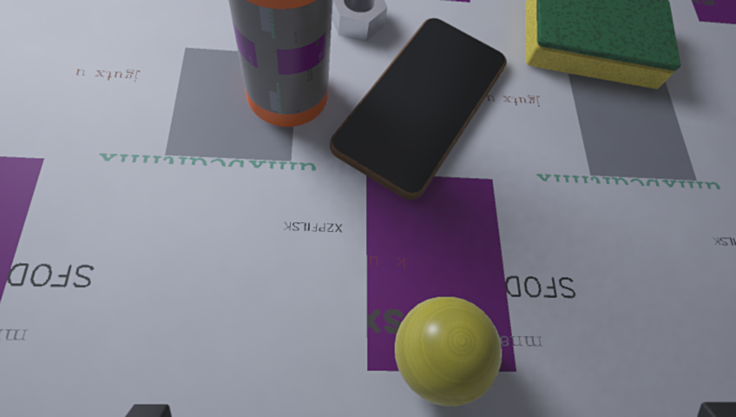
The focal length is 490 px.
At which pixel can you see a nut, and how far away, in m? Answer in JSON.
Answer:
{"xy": [358, 22], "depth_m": 0.372}

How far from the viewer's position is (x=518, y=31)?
0.411m

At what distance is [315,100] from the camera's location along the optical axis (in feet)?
1.100

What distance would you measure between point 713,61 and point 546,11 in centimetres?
16.2

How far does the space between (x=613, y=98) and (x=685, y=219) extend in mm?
107

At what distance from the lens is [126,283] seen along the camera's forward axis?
29.2 centimetres

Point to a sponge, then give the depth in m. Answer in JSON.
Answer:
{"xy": [603, 39], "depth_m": 0.378}

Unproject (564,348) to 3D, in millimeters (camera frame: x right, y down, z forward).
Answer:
(121, 86, 304)

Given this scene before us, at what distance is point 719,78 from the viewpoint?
1.357 ft

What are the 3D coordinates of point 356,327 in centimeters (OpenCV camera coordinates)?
(-0.7, 7.1, 29.6)

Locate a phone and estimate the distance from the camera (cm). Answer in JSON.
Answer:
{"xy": [418, 108], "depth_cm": 35.8}

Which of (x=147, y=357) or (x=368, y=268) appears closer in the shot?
(x=147, y=357)

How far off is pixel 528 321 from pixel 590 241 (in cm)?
7.6

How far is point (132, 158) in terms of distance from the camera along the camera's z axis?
1.070 feet

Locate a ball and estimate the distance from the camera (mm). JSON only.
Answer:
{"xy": [448, 351], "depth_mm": 241}

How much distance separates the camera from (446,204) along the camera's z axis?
337 millimetres

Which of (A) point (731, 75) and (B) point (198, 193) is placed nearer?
(B) point (198, 193)

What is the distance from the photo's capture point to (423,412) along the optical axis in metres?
0.280

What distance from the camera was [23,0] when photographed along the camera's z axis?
37.0cm

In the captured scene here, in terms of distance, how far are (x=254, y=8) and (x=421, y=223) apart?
0.540 ft

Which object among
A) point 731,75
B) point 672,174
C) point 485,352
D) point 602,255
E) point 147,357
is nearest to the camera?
point 485,352
